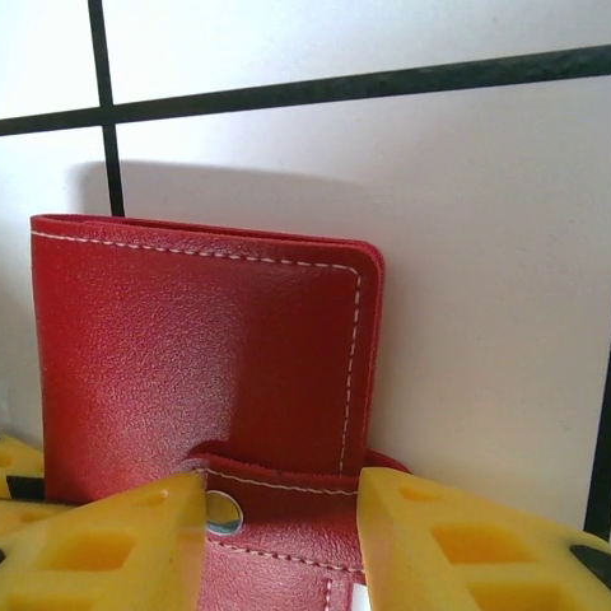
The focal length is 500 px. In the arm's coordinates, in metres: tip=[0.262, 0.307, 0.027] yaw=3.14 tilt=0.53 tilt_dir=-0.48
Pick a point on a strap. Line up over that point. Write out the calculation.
Strap: at (284, 489)
Going straight down, the gripper lands at: (282, 496)
Error right in the image ~ 0.000 m
Error up in the image ~ 0.001 m
Image right, in the arm's axes = (cos(yaw), sin(yaw)) = (cos(3.14), sin(3.14)) = (-1.000, 0.002)
Image up, in the arm's axes = (-sin(yaw), cos(yaw)) = (-0.002, -1.000)
Move = error right * image right + error up * image up = 0.000 * (-1.000, 0.002) + 0.001 * (-0.002, -1.000) = (0.000, -0.001) m
Goal = tip + move = (0.262, 0.307) + (0.000, -0.001) = (0.262, 0.306) m
Length of the move = sqrt(0.000**2 + (-0.001)**2) = 0.001 m
Lined up already (within 0.02 m)? 0.001 < 0.02, so yes
